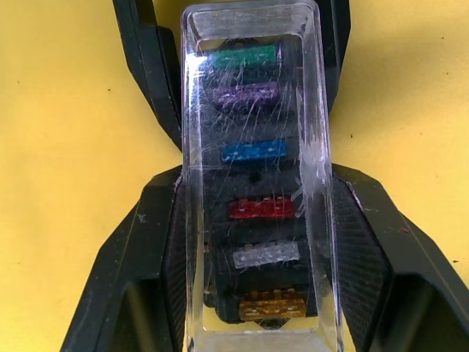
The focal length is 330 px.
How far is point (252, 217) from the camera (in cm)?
9.2
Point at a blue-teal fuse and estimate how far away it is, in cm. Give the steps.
Location: (234, 152)
Opposite edges: (221, 154), (285, 148)
Apparent size = √((285 − 221)² + (154 − 148)²) = 64 px
Actual size ≈ 1.8 cm
Depth = focal length × actual size ÷ apparent size = 330 × 1.8 ÷ 64 = 9.3 cm
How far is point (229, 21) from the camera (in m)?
0.10
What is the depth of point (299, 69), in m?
0.10
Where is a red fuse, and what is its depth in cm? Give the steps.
Location: (270, 208)
Opposite edges: (229, 209), (292, 206)
Apparent size = √((292 − 229)² + (209 − 206)²) = 63 px
Actual size ≈ 1.8 cm
Depth = focal length × actual size ÷ apparent size = 330 × 1.8 ÷ 63 = 9.4 cm
